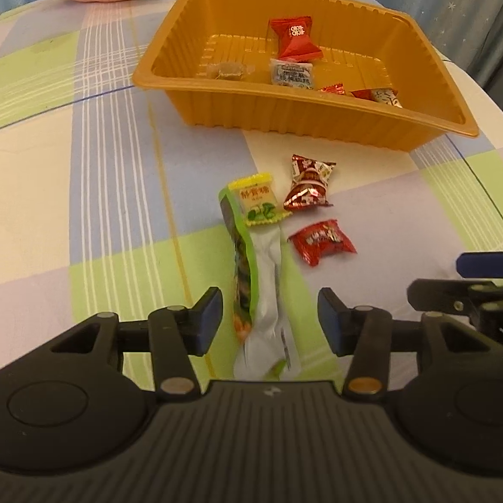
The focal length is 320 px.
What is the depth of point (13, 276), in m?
0.169
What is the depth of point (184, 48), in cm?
25.8
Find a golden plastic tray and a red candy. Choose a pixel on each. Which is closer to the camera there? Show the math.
Golden plastic tray: pixel (371, 46), depth ~ 34.5 cm
Red candy: pixel (321, 238), depth ~ 20.2 cm
Depths: 20.2 < 34.5
Closer to the camera: red candy
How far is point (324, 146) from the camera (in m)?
0.268
